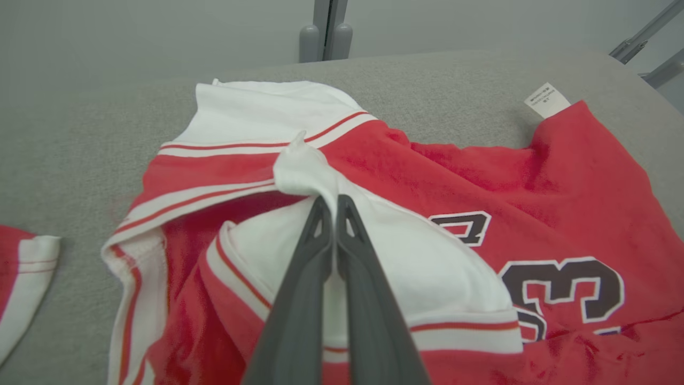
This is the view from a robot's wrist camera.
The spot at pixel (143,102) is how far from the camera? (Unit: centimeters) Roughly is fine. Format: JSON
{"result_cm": 22}
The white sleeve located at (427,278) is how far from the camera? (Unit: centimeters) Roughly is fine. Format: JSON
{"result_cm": 11}
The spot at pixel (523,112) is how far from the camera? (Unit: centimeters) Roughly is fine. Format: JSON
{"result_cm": 26}
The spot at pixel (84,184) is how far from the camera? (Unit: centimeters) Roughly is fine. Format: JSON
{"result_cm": 17}
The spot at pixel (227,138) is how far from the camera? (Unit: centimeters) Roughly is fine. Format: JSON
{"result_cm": 19}
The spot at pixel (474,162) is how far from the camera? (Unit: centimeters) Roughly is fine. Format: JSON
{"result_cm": 20}
